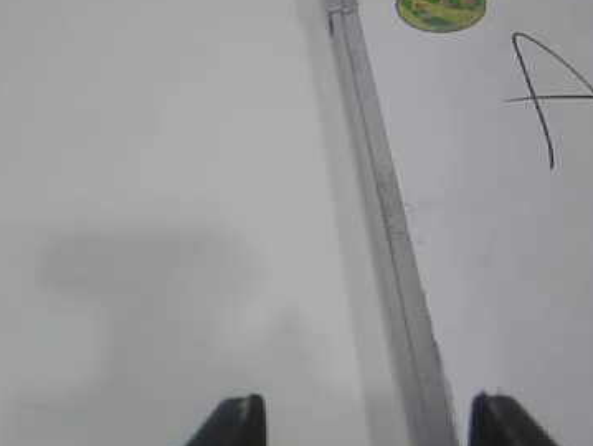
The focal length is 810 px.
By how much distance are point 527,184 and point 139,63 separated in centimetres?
26.8

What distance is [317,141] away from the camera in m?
0.50

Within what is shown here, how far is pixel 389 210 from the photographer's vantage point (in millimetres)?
453

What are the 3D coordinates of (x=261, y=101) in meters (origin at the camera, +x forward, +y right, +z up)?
(0.522, -0.022, 0.077)

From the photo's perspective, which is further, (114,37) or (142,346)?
(114,37)

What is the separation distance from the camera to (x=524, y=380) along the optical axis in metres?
0.38

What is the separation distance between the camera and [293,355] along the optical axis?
0.40m

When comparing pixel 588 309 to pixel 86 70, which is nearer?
pixel 588 309

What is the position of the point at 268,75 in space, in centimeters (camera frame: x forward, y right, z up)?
(53.7, -1.8, 9.7)

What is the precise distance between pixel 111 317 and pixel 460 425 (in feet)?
0.61

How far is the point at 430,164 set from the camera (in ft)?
1.55

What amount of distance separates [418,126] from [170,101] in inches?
6.28

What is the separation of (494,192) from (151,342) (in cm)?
20.5

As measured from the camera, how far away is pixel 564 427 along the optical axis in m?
0.36

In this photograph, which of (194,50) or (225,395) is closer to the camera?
(225,395)

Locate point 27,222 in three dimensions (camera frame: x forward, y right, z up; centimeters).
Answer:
(47.3, -15.1, 0.0)

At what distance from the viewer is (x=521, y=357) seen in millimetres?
388

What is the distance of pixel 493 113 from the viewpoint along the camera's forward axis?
496 mm

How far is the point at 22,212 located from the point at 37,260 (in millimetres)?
38

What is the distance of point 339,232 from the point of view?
0.45 m

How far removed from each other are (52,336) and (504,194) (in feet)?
0.83
